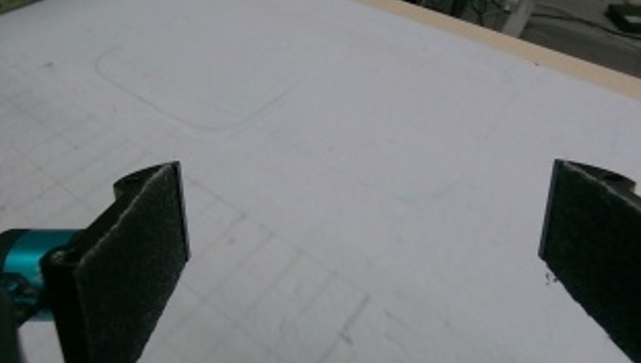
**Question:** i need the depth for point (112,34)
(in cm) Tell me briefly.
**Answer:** 36.6 centimeters from the camera.

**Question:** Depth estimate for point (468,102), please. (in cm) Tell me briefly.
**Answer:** That's 31.9 centimeters.

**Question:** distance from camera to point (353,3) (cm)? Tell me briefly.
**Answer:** That's 42.4 centimeters.

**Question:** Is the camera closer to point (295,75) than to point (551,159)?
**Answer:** Nope

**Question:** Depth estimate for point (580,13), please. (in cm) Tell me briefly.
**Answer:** Roughly 190.7 centimeters.

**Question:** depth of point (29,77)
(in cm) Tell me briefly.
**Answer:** Point (29,77) sits about 31.8 centimeters away.

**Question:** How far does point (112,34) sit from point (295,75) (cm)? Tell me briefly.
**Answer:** About 16.4 centimeters apart.

